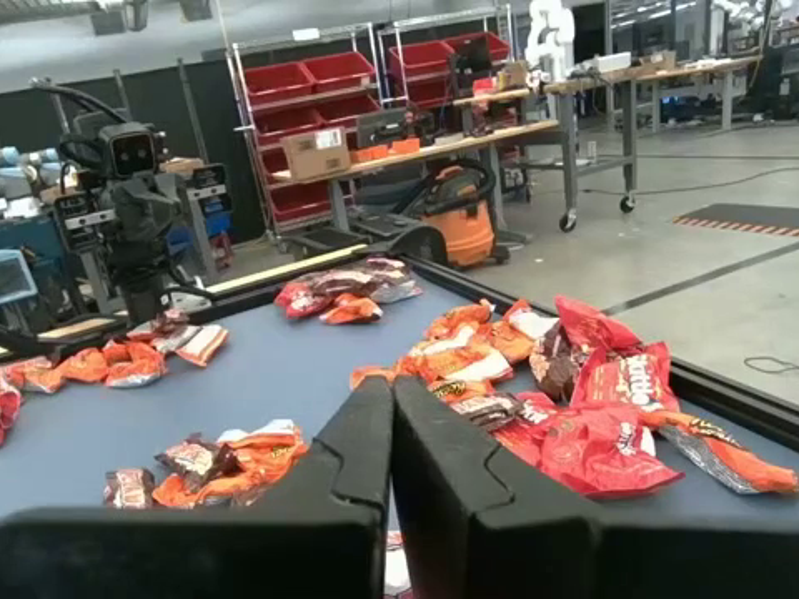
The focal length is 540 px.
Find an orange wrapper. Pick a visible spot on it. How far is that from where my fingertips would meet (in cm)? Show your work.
Where the fingertips would meet: pixel (395, 394), depth ≈ 10.9 cm
Orange wrapper: pixel (748, 475), depth ≈ 28.8 cm
Ahead = object depth − fingertip depth = 28.8 − 10.9 = 17.9 cm
Right of the fingertips ≈ 20.8 cm
Down from the fingertips ≈ 7.4 cm
Total distance = √(ahead² + right² + down²) = √(17.9² + 20.8² + 7.4²) = 28.4 cm
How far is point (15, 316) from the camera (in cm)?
241.0
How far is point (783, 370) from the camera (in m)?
1.796
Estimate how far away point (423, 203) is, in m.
3.328
